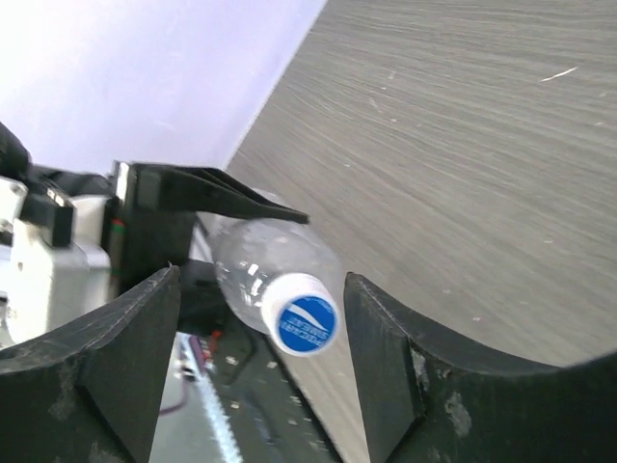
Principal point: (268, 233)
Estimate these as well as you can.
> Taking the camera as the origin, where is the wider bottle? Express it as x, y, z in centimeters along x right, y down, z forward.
-0.8, 1.0, 21.6
